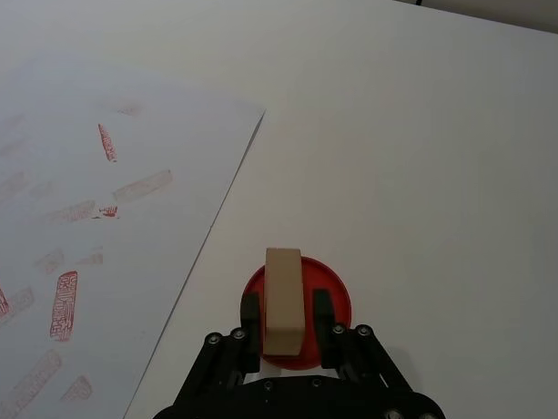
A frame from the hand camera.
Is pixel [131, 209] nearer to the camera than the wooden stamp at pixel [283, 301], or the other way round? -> The wooden stamp at pixel [283, 301].
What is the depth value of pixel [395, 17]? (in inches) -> About 12 in.
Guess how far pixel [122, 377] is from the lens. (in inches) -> About 8 in.
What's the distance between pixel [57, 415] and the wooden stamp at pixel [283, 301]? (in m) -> About 0.15 m.
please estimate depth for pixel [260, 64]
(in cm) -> About 29 cm.
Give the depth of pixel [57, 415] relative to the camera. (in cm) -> About 20 cm.
